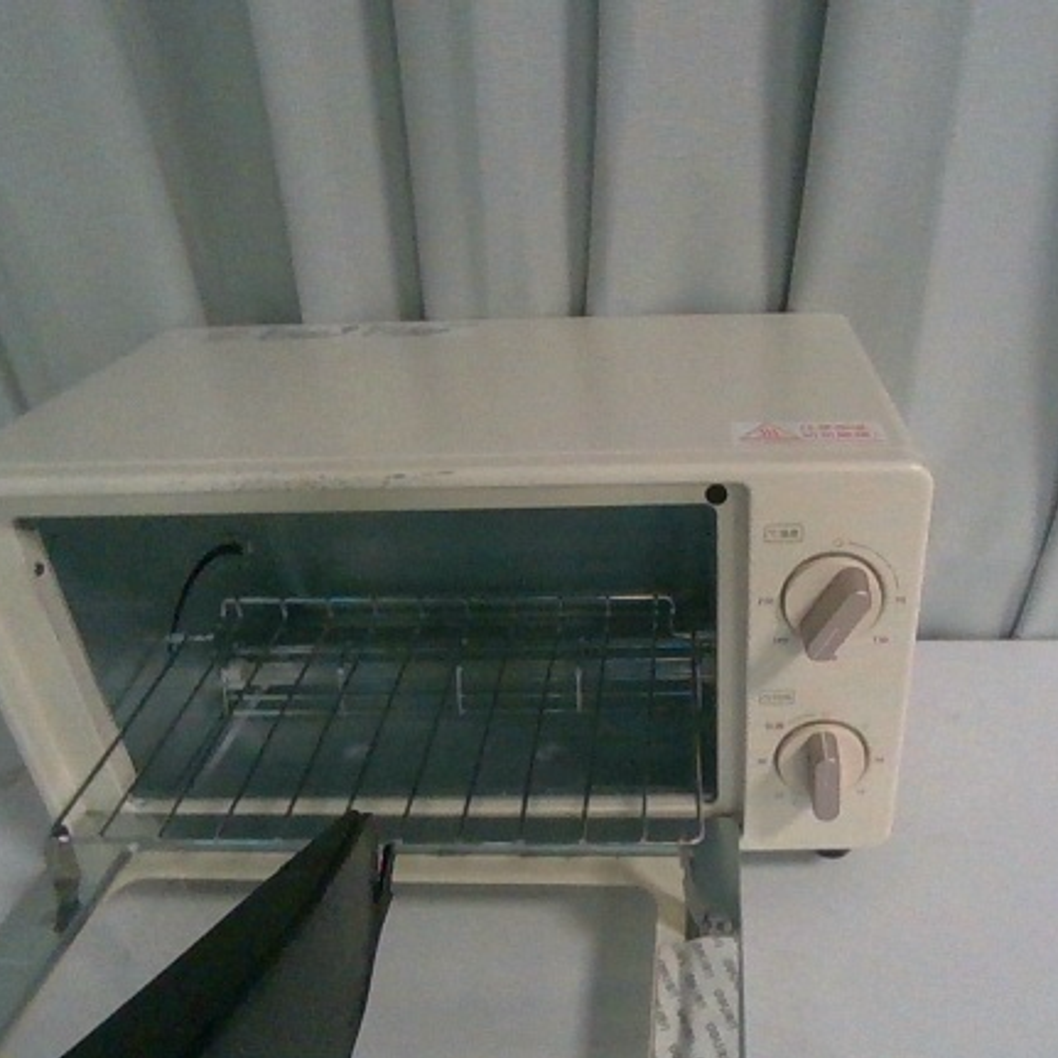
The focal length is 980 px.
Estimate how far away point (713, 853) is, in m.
0.412
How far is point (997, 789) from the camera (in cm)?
47.6
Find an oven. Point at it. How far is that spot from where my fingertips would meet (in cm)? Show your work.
Where the fingertips would meet: pixel (733, 820), depth ≈ 10.0 cm
Oven: pixel (548, 595), depth ≈ 54.0 cm
Ahead = object depth - fingertip depth = 54.0 - 10.0 = 44.0 cm
Right of the fingertips ≈ -6.8 cm
Down from the fingertips ≈ -2.5 cm
Total distance = √(ahead² + right² + down²) = √(44.0² + (-6.8)² + (-2.5)²) = 44.6 cm
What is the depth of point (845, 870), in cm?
43.2
